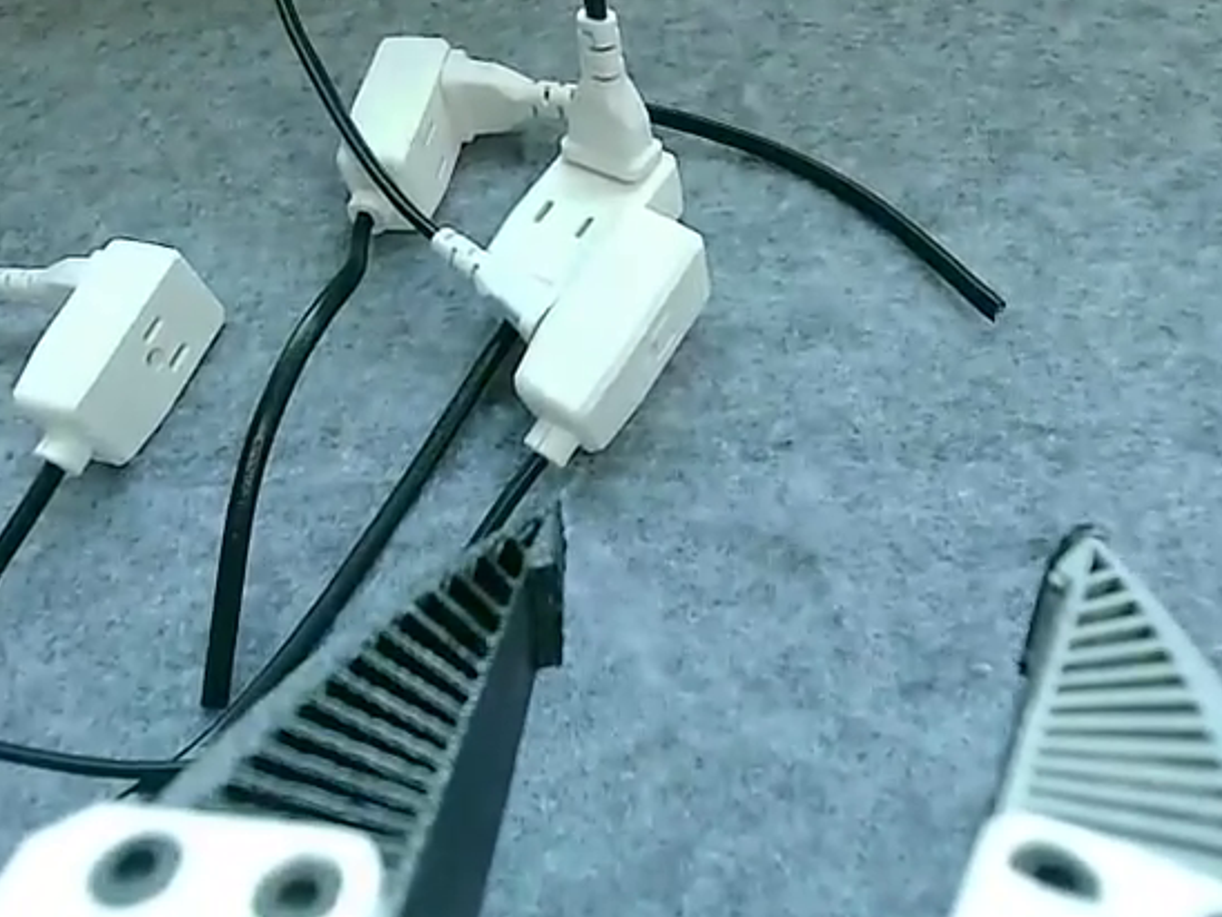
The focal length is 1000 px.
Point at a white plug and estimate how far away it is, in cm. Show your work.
Pixel: (128, 340)
Edge pixels: (55, 462), (177, 252)
Span in pixels = √((177 - 55)² + (462 - 252)²) = 243 px
Physical span ≈ 5.5 cm
Distance = focal length · physical span / span in pixels = 1000 · 5.5 / 243 = 22.6 cm
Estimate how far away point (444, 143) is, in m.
0.269
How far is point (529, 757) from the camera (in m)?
0.186
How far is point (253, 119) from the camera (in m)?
0.307
